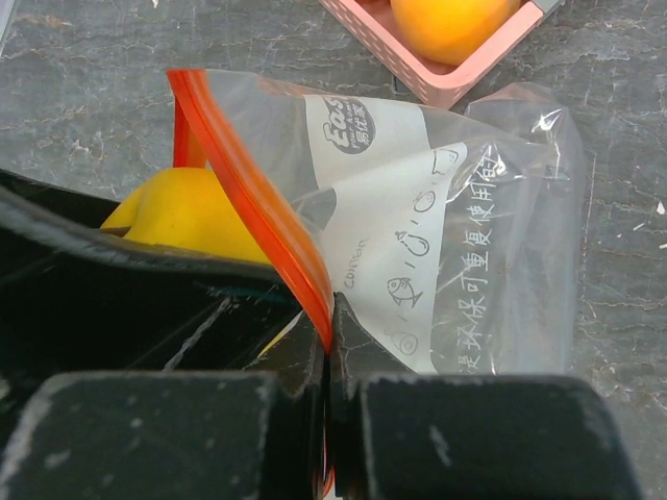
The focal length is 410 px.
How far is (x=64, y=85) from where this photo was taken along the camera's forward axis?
15.12 inches

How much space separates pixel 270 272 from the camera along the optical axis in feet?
0.408

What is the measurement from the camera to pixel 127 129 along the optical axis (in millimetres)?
367

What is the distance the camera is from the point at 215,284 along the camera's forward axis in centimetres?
11.0

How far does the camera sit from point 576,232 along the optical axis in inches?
11.00

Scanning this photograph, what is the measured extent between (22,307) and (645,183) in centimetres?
33.7

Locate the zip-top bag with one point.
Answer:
(469, 241)

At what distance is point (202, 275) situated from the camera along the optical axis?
10.7 cm

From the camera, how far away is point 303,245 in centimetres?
11.5

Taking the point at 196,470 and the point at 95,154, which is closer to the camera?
the point at 196,470

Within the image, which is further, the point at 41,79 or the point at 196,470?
the point at 41,79

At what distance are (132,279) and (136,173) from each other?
31.3 cm

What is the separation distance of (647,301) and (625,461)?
306mm

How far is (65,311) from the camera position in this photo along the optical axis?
8.2 centimetres

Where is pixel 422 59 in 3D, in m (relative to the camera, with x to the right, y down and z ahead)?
(0.062, -0.132, 0.279)

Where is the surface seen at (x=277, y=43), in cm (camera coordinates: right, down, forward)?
(-4.6, -17.1, 33.2)

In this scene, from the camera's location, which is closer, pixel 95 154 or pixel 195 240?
pixel 195 240

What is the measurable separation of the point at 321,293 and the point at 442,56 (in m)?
0.212
